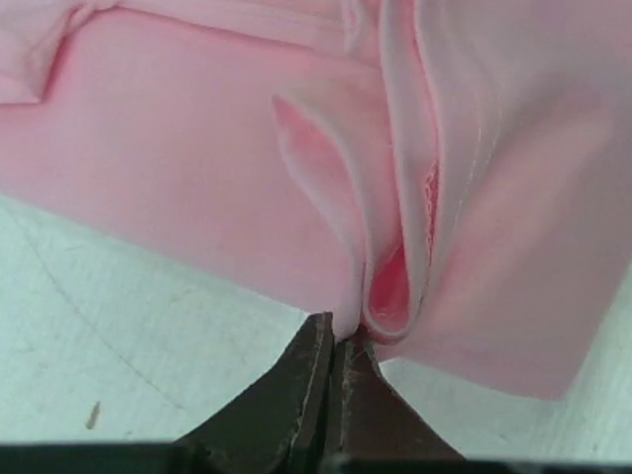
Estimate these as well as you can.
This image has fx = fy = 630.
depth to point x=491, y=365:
22.1 cm
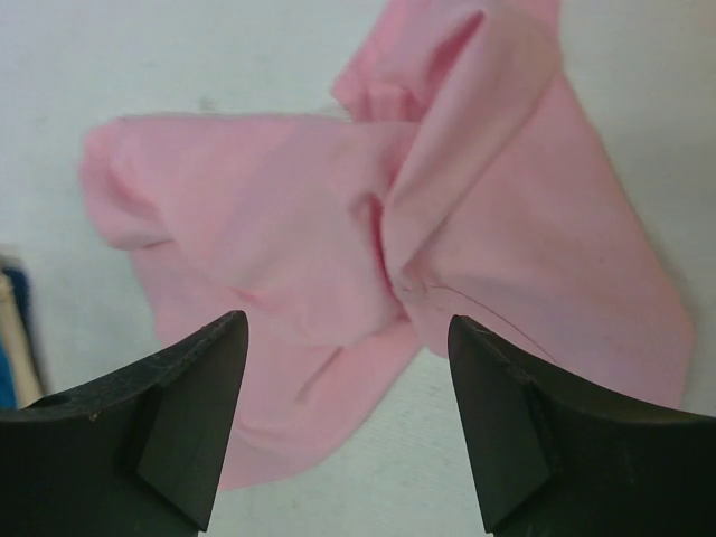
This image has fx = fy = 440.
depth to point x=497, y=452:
10.0 cm
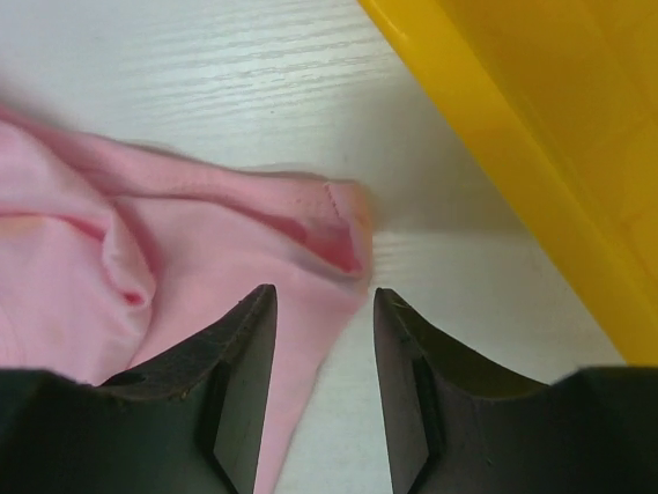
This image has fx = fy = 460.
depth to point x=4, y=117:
18.1 cm
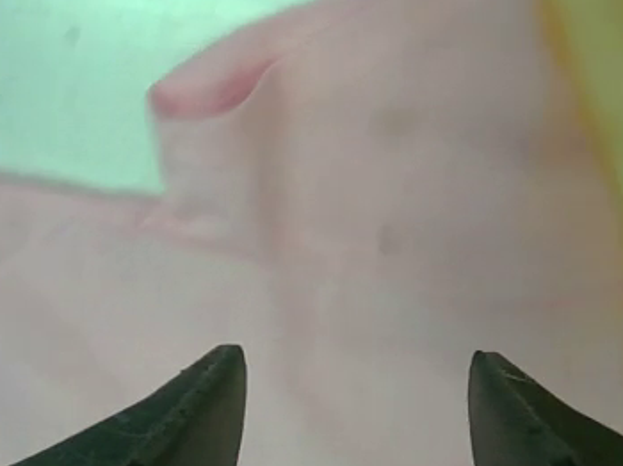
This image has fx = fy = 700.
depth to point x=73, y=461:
8.5 cm
